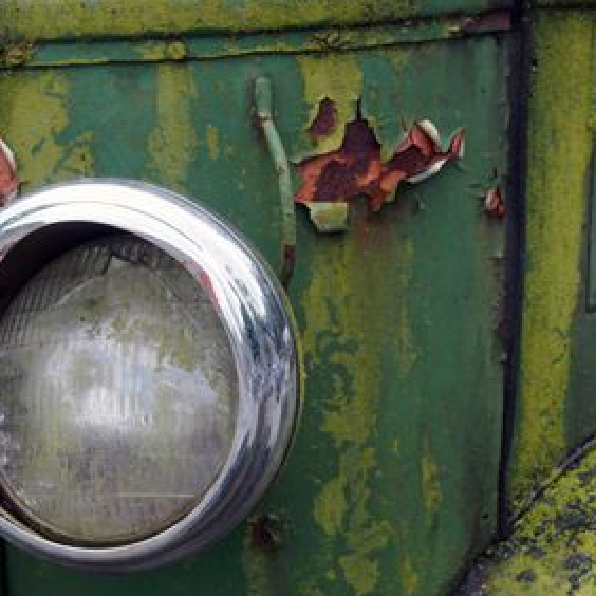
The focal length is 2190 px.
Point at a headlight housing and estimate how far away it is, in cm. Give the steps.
Position in the image: (108, 375)
Opposite edges: (11, 206), (206, 544)
Apparent span = √((206 - 11)² + (544 - 206)²) = 390 px
True span ≈ 22.1 cm
Depth = focal length · true span / apparent span = 2190 · 22.1 / 390 = 124.1 cm
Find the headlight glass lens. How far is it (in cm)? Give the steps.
Position in the image: (108, 394)
Opposite edges: (89, 544), (127, 235)
Apparent span = √((127 - 89)² + (544 - 235)²) = 311 px
True span ≈ 17.6 cm
Depth = focal length · true span / apparent span = 2190 · 17.6 / 311 = 123.9 cm
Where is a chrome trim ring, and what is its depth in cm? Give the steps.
Position in the image: (233, 307)
Opposite edges: (22, 197), (250, 510)
Apparent span = √((250 - 22)² + (510 - 197)²) = 387 px
True span ≈ 21.6 cm
Depth = focal length · true span / apparent span = 2190 · 21.6 / 387 = 122.2 cm
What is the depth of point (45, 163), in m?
1.36
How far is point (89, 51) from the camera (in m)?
1.33
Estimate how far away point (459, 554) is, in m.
1.46
